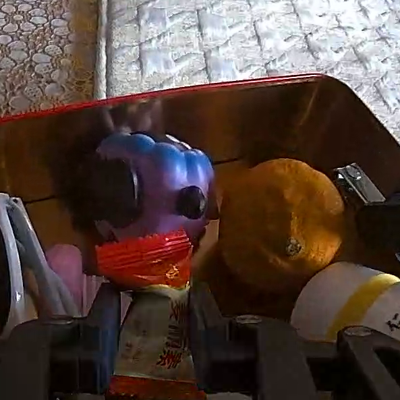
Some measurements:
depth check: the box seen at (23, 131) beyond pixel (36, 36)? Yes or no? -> no
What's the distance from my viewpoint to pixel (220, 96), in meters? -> about 0.215 m
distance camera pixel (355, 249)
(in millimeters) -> about 189 mm
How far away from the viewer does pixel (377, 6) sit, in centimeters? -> about 44.9 cm
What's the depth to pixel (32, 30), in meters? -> about 0.327 m
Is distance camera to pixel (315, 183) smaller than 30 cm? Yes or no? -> yes
